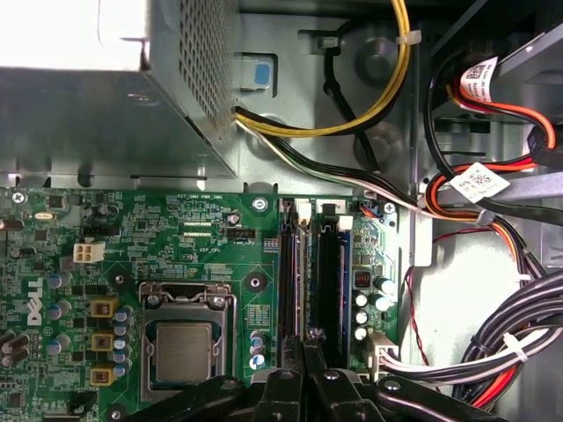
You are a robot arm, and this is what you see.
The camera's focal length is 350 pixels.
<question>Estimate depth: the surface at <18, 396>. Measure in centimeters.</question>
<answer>18.9 cm.</answer>
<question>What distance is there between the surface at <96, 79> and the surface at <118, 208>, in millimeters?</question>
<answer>149 mm.</answer>
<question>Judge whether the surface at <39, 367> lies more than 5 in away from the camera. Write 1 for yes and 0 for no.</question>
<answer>1</answer>
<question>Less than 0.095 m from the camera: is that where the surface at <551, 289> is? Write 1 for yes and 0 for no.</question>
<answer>0</answer>
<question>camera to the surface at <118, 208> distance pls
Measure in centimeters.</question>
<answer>19.3 cm.</answer>
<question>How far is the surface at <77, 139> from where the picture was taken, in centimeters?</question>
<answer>10.6 cm.</answer>
